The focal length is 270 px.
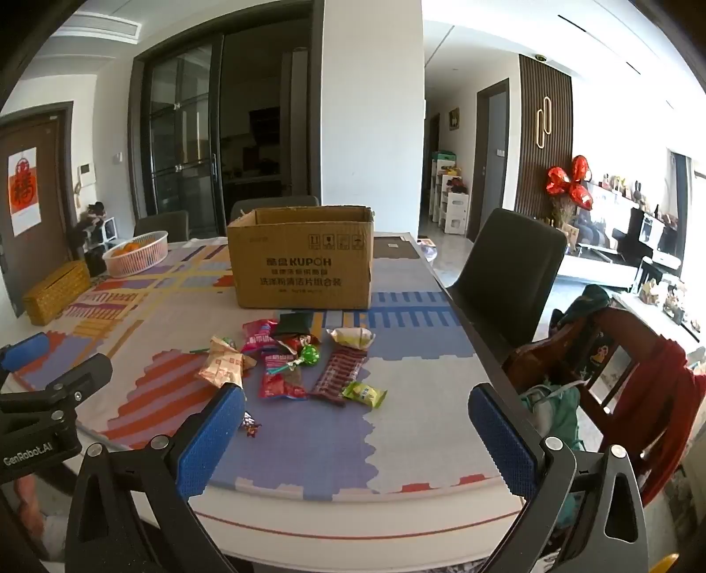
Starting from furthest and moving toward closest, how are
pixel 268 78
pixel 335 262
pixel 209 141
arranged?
pixel 268 78 → pixel 209 141 → pixel 335 262

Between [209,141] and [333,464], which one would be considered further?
[209,141]

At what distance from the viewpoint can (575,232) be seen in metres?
1.966

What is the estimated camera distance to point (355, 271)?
0.416 m

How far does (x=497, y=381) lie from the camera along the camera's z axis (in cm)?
30.7

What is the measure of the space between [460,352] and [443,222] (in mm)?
3757

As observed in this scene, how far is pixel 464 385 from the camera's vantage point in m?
0.307

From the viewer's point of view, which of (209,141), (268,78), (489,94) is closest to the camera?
(209,141)

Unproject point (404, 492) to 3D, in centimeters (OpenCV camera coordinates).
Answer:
(4.1, 16.2, 19.1)

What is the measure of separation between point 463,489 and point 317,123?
1665 mm

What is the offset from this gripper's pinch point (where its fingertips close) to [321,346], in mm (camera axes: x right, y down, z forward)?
(-50, 23, 245)

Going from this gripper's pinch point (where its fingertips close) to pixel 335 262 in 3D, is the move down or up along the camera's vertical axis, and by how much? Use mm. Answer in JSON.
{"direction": "up", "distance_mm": 99}

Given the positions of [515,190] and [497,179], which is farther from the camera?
[497,179]

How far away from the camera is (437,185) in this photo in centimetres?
380.4

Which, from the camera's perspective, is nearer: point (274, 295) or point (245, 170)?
point (274, 295)

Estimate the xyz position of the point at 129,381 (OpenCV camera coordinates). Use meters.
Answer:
(-0.328, 0.113, 0.279)

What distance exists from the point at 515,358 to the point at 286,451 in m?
0.398

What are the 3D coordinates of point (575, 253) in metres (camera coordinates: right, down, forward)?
(2.295, -0.528, 2.152)

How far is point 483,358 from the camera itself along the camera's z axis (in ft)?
1.140

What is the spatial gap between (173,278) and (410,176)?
1364mm

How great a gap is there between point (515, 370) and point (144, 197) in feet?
8.156

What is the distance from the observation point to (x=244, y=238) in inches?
15.23

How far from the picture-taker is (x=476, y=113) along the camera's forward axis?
2.679 metres

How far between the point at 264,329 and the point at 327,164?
1365 millimetres

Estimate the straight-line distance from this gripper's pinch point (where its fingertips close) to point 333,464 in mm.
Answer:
145

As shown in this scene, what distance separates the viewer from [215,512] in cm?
16.1

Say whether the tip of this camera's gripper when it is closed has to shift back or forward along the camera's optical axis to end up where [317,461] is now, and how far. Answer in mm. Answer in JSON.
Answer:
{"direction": "forward", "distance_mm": 91}
